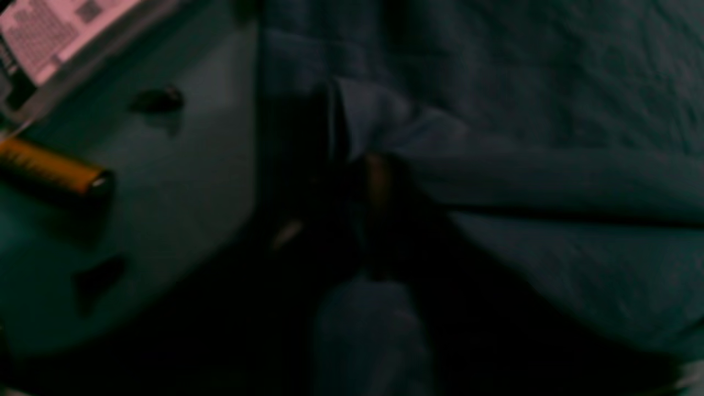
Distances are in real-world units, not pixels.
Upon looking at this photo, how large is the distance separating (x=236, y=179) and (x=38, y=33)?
9.2 centimetres

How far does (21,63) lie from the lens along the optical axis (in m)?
0.111

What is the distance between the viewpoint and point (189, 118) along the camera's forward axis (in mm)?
126

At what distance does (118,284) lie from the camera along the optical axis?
0.121m

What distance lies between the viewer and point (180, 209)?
12.5cm

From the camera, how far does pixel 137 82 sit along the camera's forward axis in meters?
0.123

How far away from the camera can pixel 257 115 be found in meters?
0.127

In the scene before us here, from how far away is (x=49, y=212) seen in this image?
11.7 cm

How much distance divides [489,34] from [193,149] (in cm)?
14.7

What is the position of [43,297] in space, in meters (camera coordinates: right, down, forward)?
(-0.125, 0.038, 0.116)

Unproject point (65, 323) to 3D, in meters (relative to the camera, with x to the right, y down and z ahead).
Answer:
(-0.117, 0.049, 0.117)

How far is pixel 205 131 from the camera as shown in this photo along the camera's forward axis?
0.417 ft

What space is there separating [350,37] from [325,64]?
0.68 inches

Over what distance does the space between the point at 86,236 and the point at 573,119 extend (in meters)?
0.226

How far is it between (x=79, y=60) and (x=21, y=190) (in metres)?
0.056

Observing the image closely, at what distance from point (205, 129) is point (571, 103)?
0.174 meters

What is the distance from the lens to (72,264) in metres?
0.118

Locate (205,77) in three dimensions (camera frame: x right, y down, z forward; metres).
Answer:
(-0.065, -0.053, 0.127)
